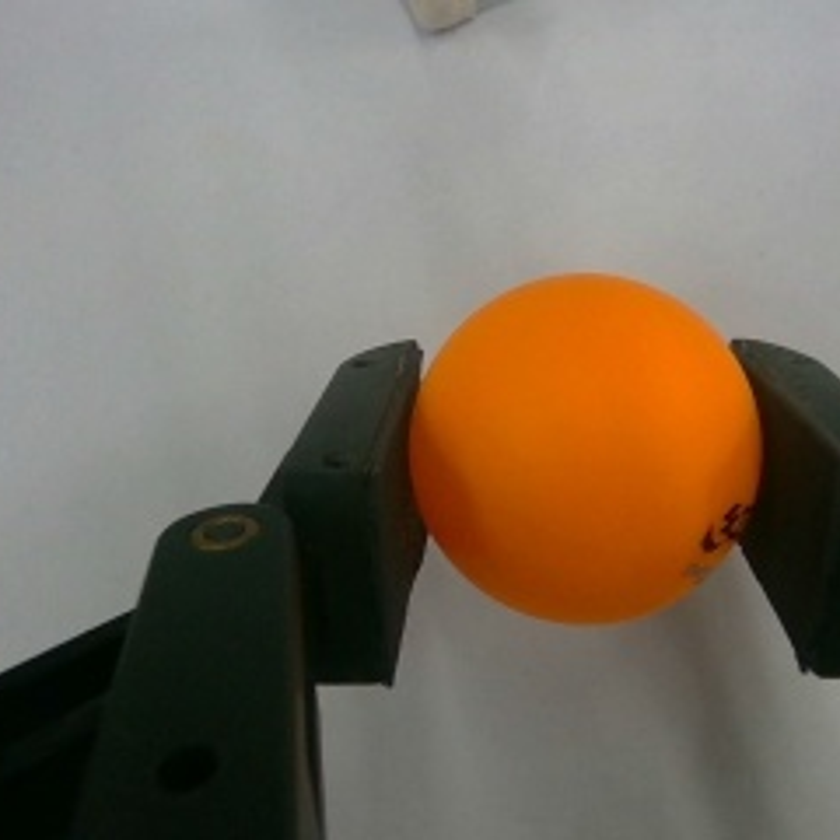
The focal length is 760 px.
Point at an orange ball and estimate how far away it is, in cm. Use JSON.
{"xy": [586, 418], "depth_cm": 8.4}
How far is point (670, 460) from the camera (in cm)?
8.4
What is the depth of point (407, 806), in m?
0.122
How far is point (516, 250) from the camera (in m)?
0.138
